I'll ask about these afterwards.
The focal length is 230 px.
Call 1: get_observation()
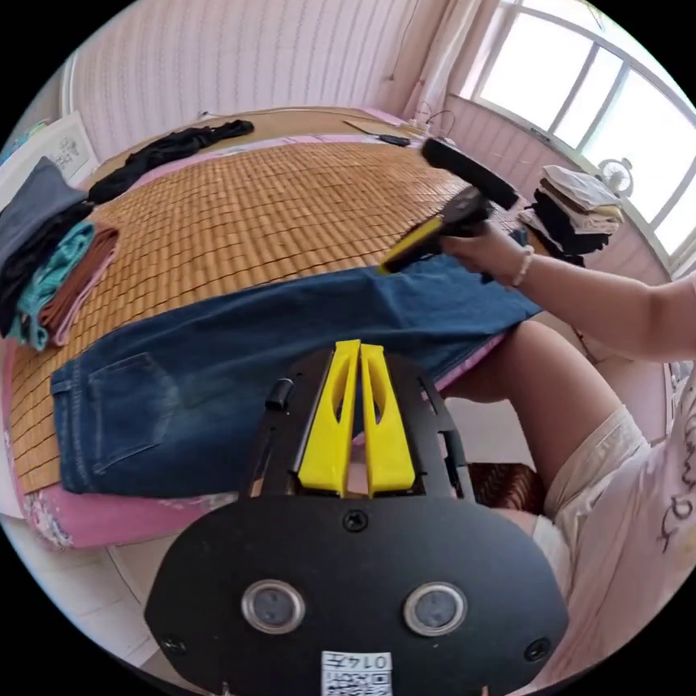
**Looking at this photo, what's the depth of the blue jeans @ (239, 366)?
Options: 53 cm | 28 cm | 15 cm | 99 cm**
28 cm

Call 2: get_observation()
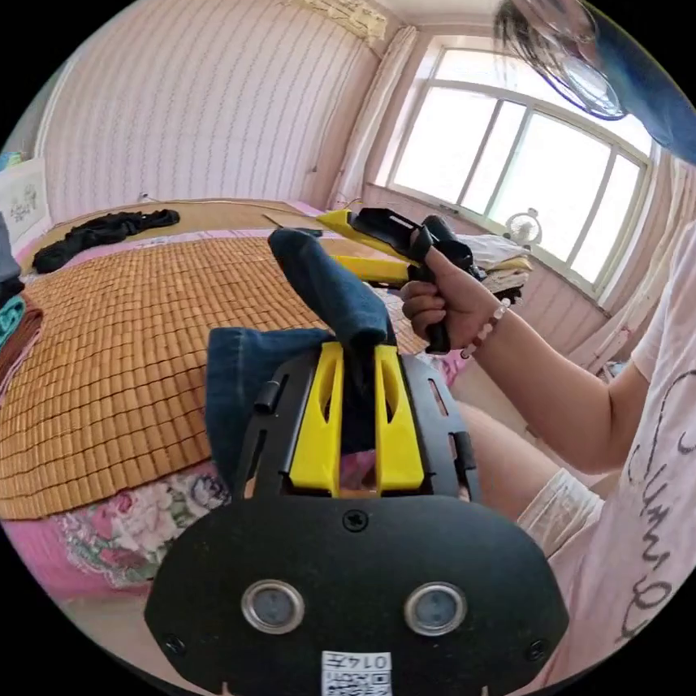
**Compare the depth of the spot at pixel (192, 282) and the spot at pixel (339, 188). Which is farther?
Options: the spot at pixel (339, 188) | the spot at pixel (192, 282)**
the spot at pixel (339, 188)

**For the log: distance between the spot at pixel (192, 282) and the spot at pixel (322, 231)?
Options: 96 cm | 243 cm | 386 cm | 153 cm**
96 cm

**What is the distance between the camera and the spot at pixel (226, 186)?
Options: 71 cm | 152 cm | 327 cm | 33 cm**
152 cm

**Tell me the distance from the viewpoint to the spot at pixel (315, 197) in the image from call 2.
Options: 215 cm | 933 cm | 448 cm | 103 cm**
215 cm

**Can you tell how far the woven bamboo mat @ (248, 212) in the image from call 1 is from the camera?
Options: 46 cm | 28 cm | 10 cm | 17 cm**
46 cm

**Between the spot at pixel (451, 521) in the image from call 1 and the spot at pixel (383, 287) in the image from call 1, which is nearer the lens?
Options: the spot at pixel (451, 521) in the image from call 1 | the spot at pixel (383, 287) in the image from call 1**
the spot at pixel (451, 521) in the image from call 1

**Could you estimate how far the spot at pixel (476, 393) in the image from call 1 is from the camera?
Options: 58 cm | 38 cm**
58 cm

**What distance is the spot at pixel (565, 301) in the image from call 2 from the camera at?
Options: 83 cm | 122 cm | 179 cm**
122 cm

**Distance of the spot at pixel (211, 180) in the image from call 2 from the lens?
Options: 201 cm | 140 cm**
140 cm

